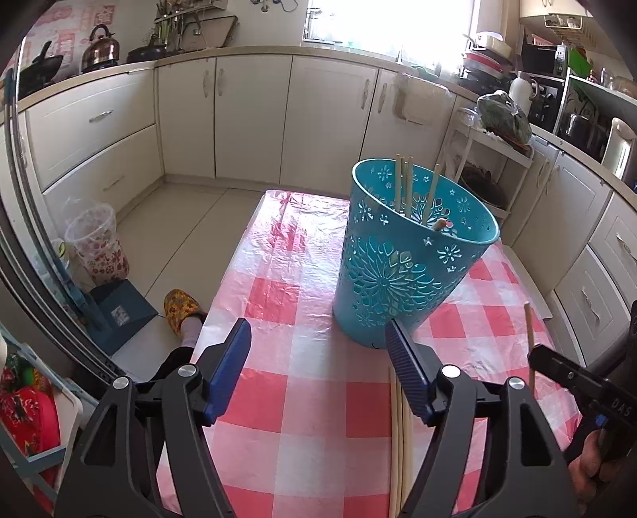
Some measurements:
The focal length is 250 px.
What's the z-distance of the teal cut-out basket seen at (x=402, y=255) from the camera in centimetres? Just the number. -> 15.2
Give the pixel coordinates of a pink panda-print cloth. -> not in view
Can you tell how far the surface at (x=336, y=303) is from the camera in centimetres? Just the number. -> 25.2
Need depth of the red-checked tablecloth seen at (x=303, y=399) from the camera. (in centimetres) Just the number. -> 19.2
